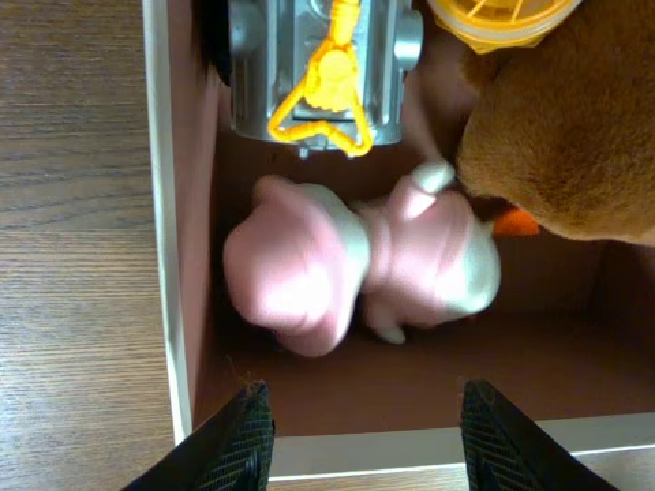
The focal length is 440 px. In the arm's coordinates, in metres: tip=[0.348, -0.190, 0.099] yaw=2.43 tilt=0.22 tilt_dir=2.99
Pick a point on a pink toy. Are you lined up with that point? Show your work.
Pink toy: pixel (411, 253)
Going straight down, the gripper lands at: (337, 295)
Gap right in the picture ~ 0.028 m
Gap up in the picture ~ 0.009 m
Picture right, in the arm's axes = (cos(yaw), sin(yaw)) = (cos(2.43), sin(2.43)) = (-0.757, 0.653)
Picture up, in the arm's axes = (-sin(yaw), cos(yaw)) = (-0.653, -0.757)
Move = gap right * picture right + gap up * picture up = 0.028 * (-0.757, 0.653) + 0.009 * (-0.653, -0.757) = (-0.027, 0.011) m
New position = tip + move = (0.348, -0.190) + (-0.027, 0.011) = (0.321, -0.179) m
Length of the move = sqrt((-0.027)**2 + 0.011**2) = 0.029 m
Lined up (within 0.02 m)? 0.029 >= 0.02, so no
